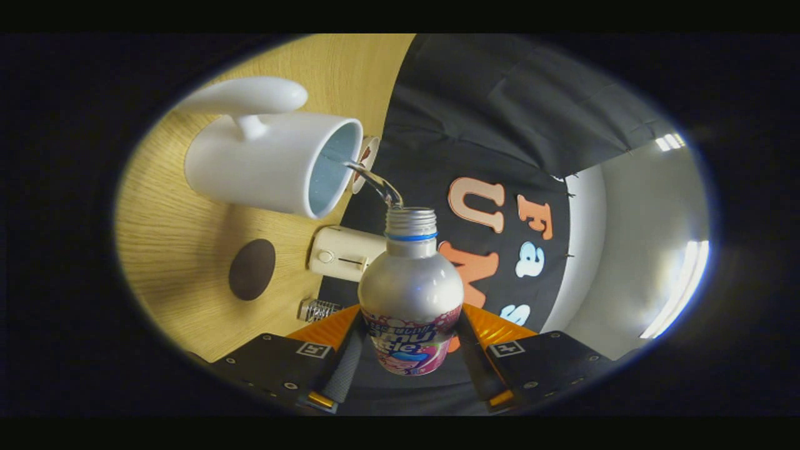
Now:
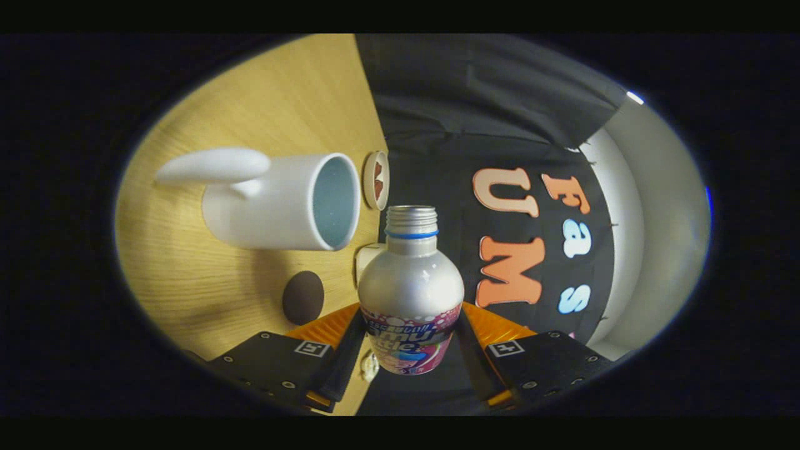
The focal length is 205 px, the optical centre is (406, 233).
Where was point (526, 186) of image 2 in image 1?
[499, 202]
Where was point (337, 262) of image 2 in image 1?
[296, 237]
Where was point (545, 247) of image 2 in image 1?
[498, 262]
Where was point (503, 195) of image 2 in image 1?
[474, 206]
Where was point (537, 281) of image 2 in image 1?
[482, 293]
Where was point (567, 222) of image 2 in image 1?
[526, 244]
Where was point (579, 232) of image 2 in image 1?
[535, 255]
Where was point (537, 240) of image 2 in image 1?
[493, 255]
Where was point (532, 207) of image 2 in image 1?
[498, 223]
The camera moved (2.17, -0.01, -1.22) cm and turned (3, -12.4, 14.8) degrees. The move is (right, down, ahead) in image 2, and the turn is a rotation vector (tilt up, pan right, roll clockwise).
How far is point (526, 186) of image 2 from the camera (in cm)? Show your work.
Same point in image 1: (499, 202)
Lens distortion: too large to triangulate
Estimated depth ≈ 76.7 cm
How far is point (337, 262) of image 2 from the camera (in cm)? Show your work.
Same point in image 1: (296, 237)
Lens distortion: too large to triangulate
Estimated depth ≈ 39.1 cm
